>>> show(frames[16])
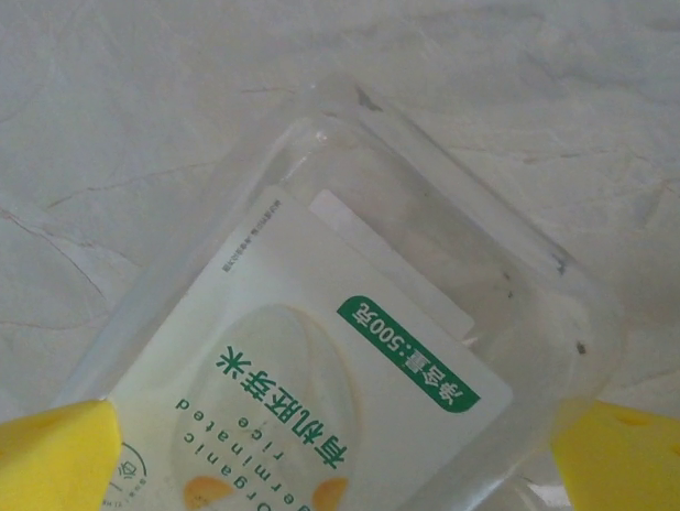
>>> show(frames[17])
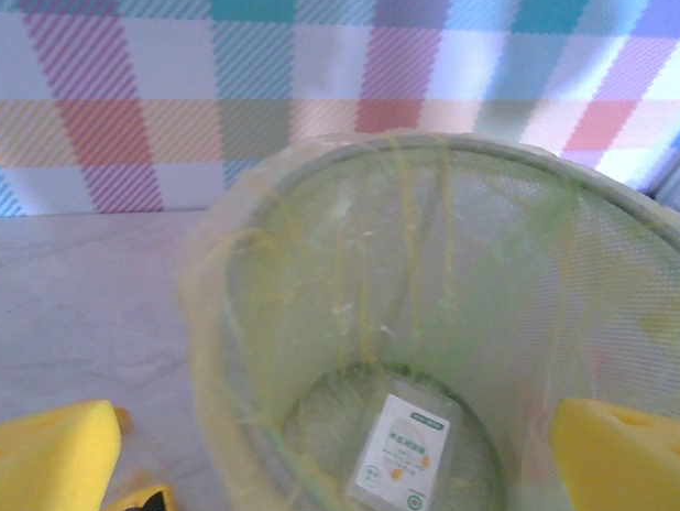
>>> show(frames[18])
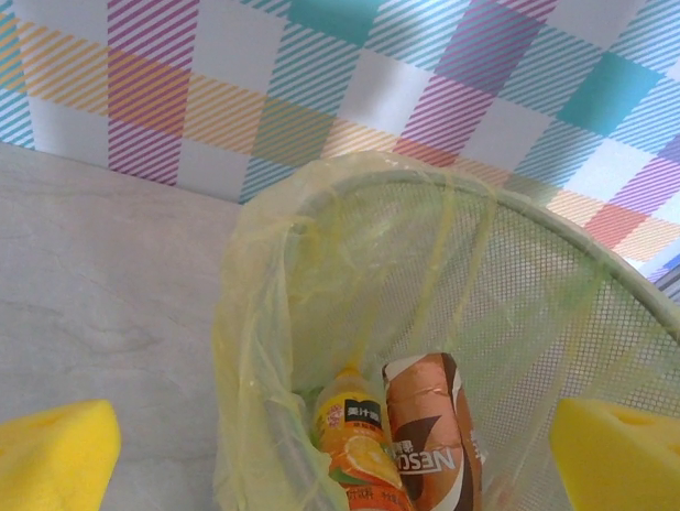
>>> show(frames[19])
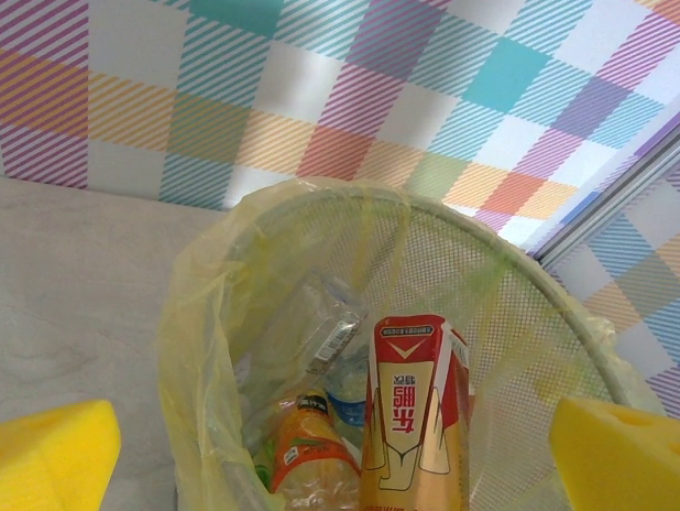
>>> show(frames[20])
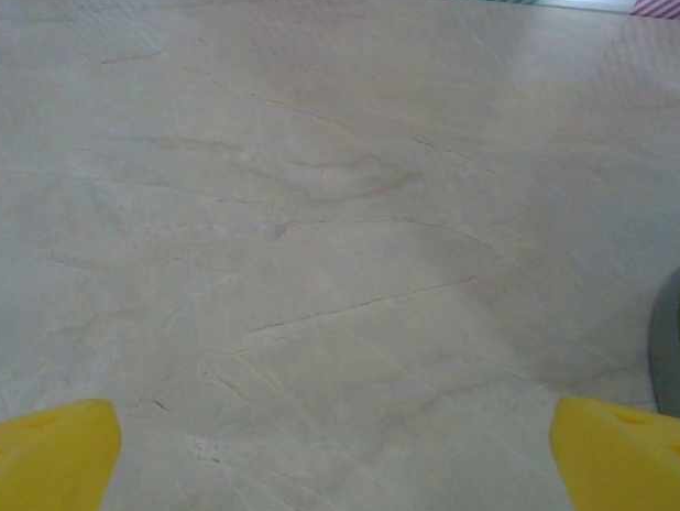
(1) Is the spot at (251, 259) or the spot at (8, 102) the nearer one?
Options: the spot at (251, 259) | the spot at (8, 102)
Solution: the spot at (251, 259)
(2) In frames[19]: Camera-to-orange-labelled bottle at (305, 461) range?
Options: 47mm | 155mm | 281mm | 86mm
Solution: 281mm
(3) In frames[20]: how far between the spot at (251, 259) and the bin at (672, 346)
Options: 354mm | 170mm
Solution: 170mm
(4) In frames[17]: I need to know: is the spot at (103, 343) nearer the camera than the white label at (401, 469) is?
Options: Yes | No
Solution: No
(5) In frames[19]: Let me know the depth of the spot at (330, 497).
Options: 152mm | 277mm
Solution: 277mm
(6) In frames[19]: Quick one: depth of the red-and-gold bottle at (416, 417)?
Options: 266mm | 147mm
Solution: 266mm
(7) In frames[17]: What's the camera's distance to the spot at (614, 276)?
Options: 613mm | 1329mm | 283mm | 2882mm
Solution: 283mm
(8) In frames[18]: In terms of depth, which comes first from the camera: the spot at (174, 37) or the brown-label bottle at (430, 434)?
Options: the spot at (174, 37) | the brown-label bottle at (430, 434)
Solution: the brown-label bottle at (430, 434)
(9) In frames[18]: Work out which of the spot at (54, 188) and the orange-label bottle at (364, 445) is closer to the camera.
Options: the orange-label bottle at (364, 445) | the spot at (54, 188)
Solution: the orange-label bottle at (364, 445)
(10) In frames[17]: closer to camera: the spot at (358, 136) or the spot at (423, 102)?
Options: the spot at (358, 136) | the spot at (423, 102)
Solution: the spot at (358, 136)
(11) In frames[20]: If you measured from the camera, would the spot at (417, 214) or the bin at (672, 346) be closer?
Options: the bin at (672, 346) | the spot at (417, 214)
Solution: the bin at (672, 346)
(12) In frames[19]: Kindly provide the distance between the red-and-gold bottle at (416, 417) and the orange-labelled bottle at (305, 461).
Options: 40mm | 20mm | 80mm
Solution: 80mm
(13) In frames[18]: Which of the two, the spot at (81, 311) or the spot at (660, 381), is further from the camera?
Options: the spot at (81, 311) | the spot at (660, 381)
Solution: the spot at (81, 311)
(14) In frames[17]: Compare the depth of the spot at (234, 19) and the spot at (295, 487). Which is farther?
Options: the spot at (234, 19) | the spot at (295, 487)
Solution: the spot at (234, 19)
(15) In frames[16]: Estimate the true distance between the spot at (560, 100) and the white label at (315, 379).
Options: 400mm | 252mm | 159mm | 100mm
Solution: 100mm
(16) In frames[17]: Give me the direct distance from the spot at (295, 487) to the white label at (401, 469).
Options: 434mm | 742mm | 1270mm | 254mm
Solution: 254mm
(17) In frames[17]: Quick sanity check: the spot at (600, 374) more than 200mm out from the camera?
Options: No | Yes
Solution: Yes
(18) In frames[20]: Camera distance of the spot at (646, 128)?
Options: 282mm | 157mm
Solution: 282mm
